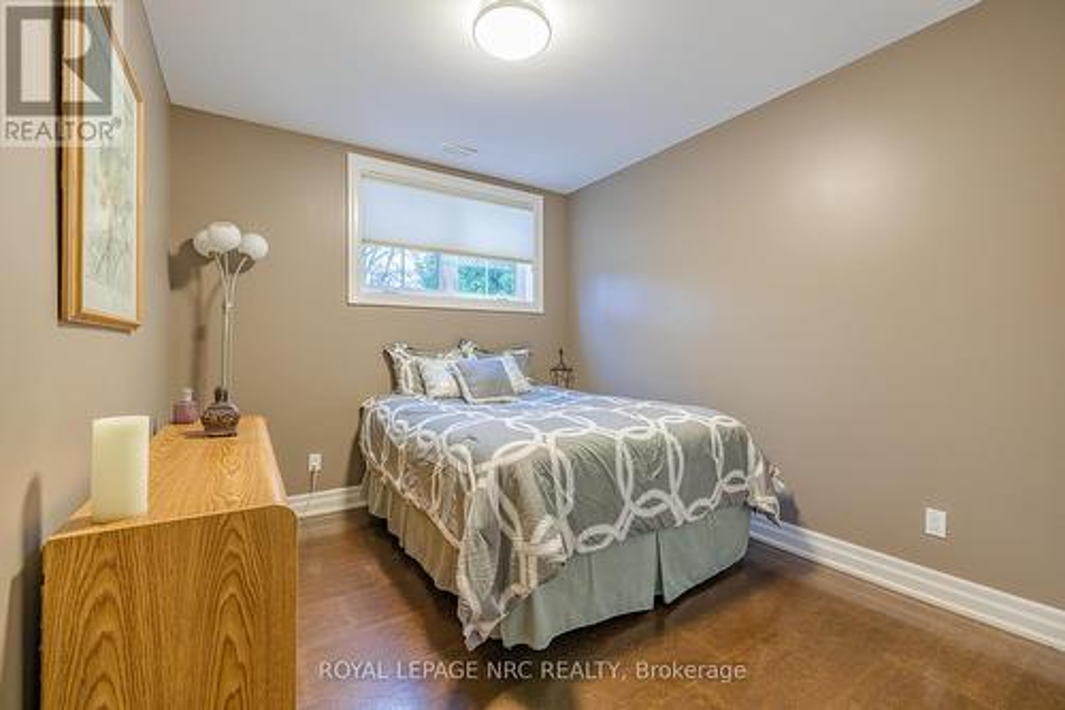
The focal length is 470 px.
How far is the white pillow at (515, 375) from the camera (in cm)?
326.9
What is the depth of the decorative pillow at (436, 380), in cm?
308.0
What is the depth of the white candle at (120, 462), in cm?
87.0
